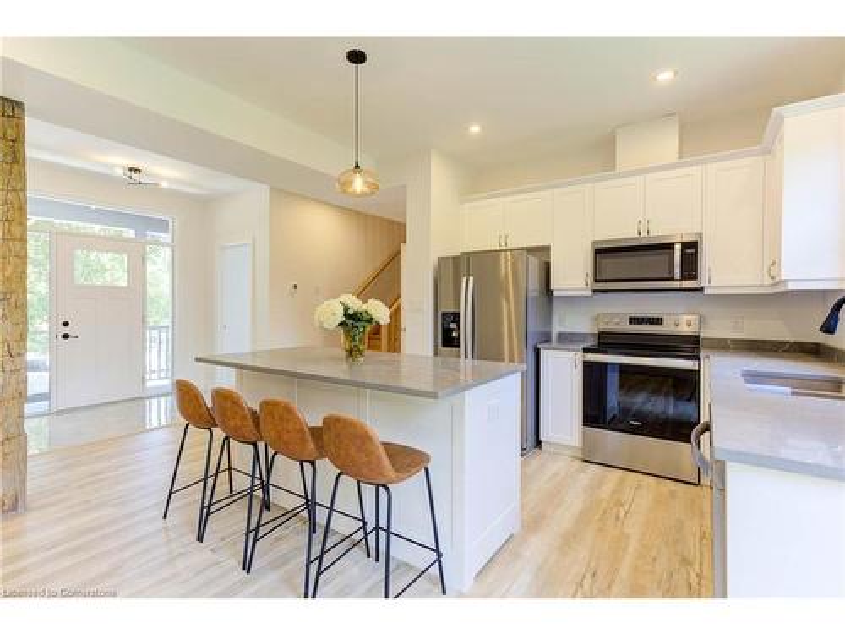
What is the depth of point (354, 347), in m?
2.533
